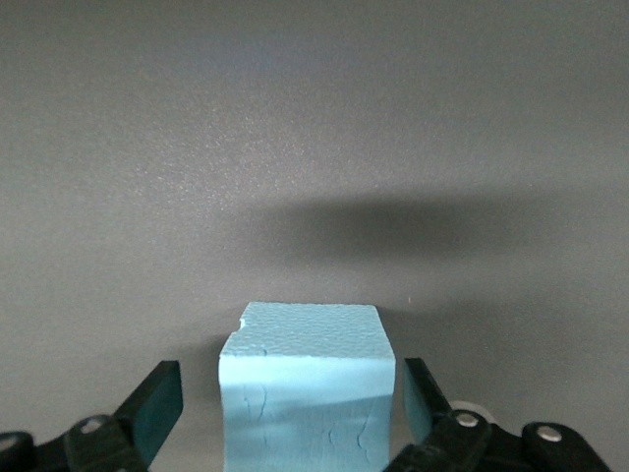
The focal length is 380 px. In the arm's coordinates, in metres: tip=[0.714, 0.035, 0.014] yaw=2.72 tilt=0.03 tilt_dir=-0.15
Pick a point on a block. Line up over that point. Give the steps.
Block: pixel (307, 371)
Spot straight below the gripper: (293, 384)
Gap right in the picture ≈ 0.008 m
Gap up in the picture ≈ 0.026 m
Picture right, in the arm's axes = (cos(yaw), sin(yaw)) = (cos(2.72), sin(2.72)) = (-0.912, 0.409)
Picture up, in the arm's axes = (-sin(yaw), cos(yaw)) = (-0.409, -0.912)
Move = gap right × picture right + gap up × picture up = 0.008 × (-0.912, 0.409) + 0.026 × (-0.409, -0.912) = (-0.018, -0.020) m
Target = tip + move = (0.714, 0.035) + (-0.018, -0.020) = (0.696, 0.015) m
Length of the move = √((-0.018)² + (-0.020)²) = 0.027 m
Lined up before moving (within 0.02 m)? 0.027 ≥ 0.02, so no
